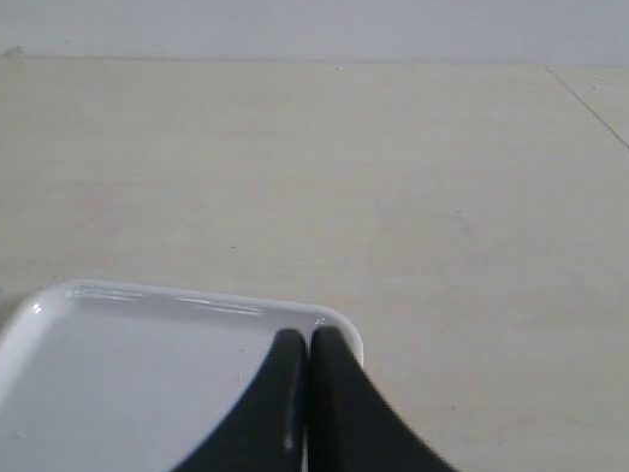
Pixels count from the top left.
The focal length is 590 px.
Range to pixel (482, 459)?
~295 mm
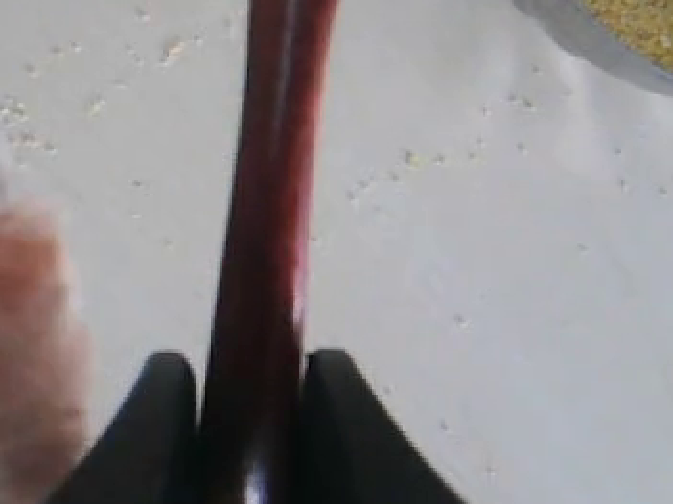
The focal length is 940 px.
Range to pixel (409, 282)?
~292 mm
